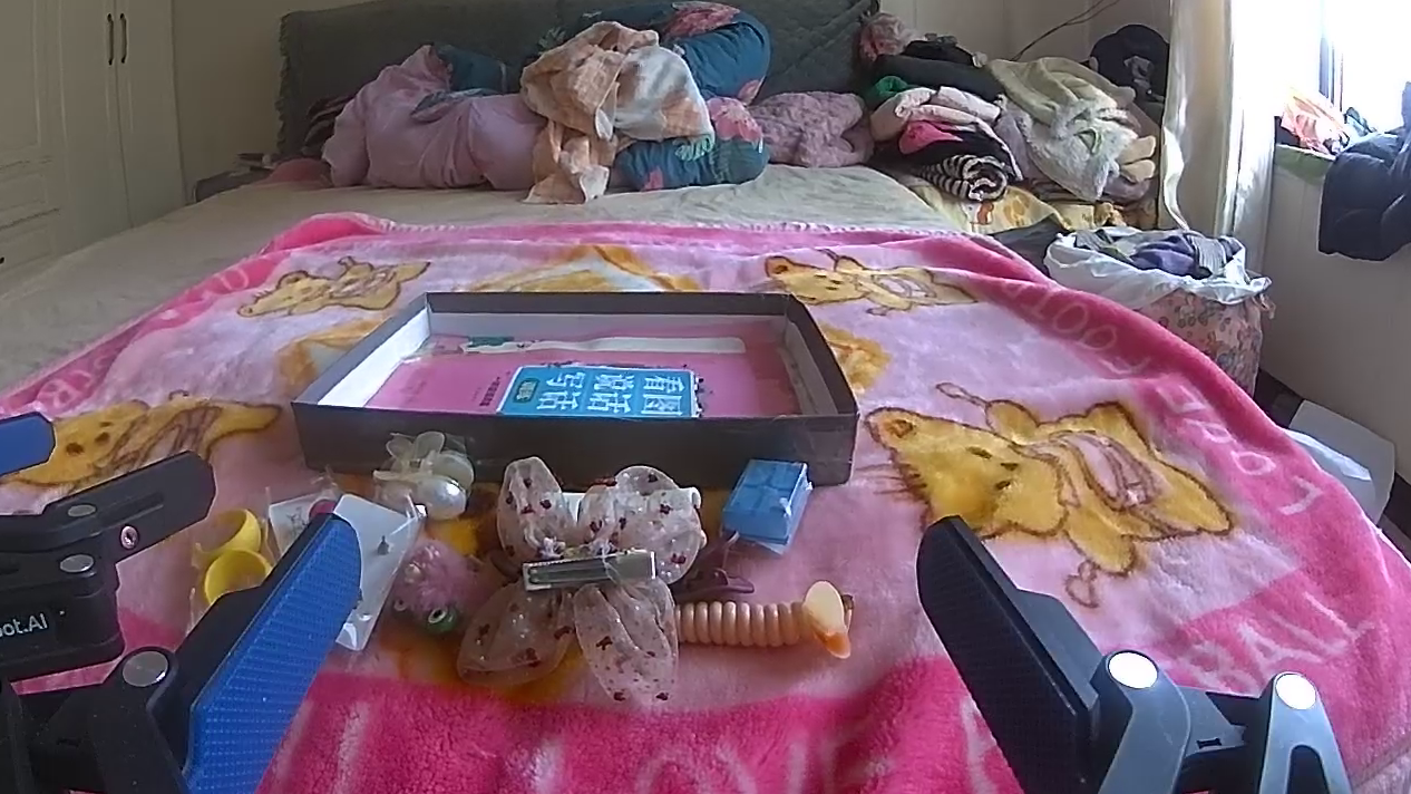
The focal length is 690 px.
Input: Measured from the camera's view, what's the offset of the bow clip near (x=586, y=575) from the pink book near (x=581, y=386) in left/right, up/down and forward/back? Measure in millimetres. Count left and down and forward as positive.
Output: -20, 51, -218
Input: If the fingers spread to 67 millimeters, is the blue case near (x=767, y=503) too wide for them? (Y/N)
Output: N.
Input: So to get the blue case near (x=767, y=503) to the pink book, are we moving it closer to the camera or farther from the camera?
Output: farther
